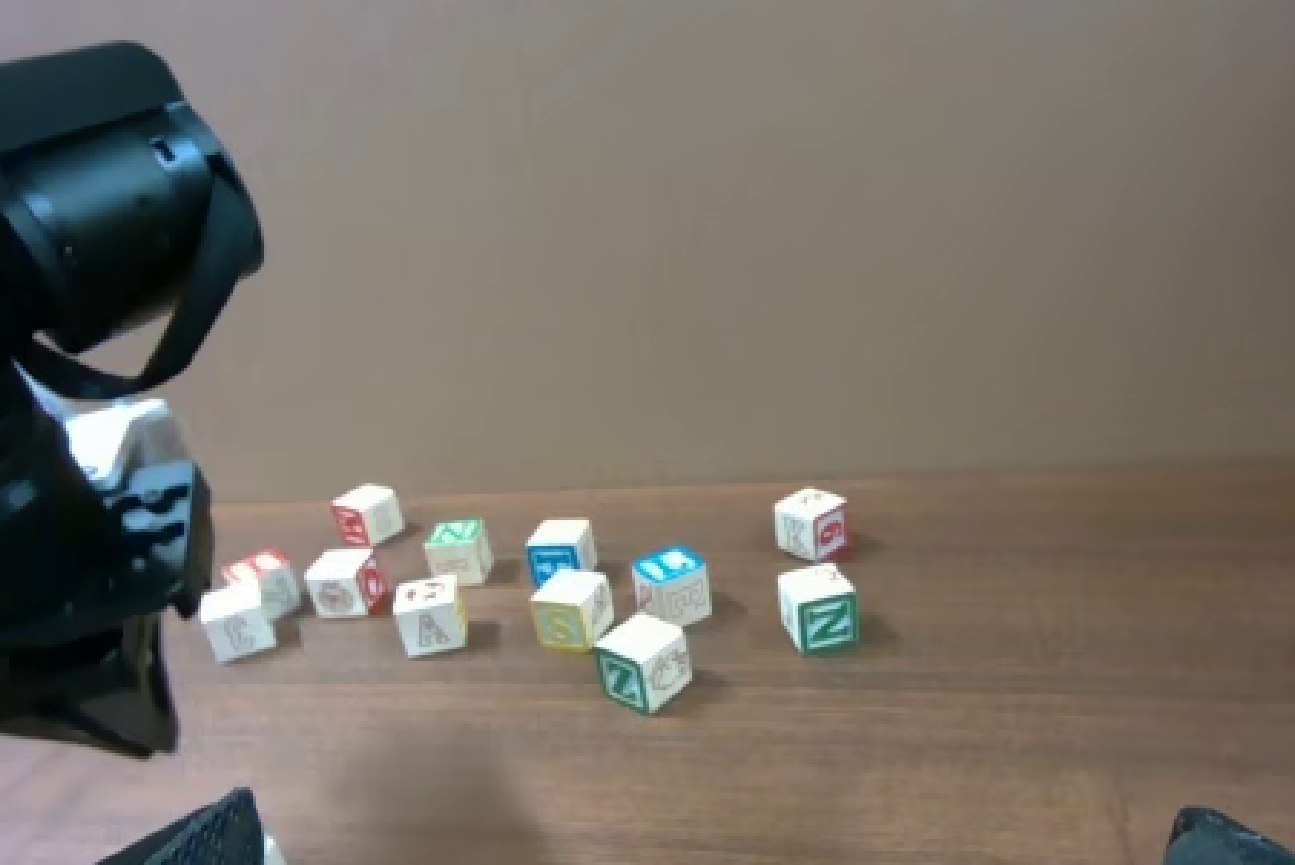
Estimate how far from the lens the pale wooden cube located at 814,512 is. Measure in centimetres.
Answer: About 52.0cm.
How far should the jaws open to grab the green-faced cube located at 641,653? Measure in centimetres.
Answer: About 4.5cm.
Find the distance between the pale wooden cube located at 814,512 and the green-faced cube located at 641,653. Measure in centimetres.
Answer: About 15.2cm.
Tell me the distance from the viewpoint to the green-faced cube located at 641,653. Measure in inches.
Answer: About 16.3in.
